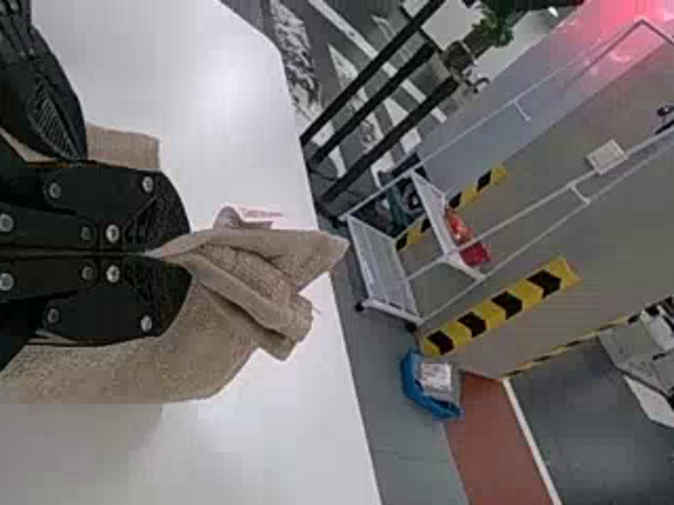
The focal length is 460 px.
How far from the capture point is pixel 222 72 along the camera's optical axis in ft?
2.032

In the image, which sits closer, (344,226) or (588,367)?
(344,226)

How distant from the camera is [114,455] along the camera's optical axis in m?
0.262

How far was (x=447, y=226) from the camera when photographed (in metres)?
2.063

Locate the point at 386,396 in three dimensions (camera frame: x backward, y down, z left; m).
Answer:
(-1.896, 0.599, -0.206)

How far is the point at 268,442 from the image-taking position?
33.9 cm

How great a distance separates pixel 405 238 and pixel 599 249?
101.5 centimetres

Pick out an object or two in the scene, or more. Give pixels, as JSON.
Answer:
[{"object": "white tag", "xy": [258, 213]}]

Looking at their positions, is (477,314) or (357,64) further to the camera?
(357,64)

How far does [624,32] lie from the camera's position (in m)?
1.794

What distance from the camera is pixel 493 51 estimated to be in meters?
9.859

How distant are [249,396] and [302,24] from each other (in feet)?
14.389

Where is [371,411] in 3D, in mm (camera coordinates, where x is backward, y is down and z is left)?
(-1771, 617, -135)

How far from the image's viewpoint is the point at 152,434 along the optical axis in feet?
0.932

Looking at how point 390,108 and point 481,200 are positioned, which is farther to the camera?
point 390,108

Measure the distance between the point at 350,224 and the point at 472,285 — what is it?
668 mm

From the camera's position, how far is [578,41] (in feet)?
7.253

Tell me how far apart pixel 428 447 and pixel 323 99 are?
8.261ft
